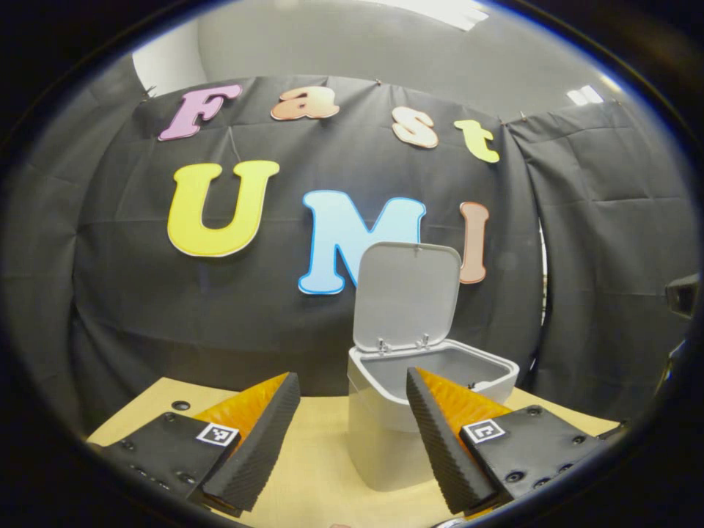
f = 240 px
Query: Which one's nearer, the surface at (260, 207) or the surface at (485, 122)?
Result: surface at (260, 207)
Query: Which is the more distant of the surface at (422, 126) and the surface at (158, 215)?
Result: surface at (422, 126)
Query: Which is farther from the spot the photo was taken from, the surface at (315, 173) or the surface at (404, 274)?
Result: surface at (315, 173)
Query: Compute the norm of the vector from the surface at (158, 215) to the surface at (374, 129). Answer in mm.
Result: 885
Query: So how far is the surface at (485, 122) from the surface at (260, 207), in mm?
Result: 1289
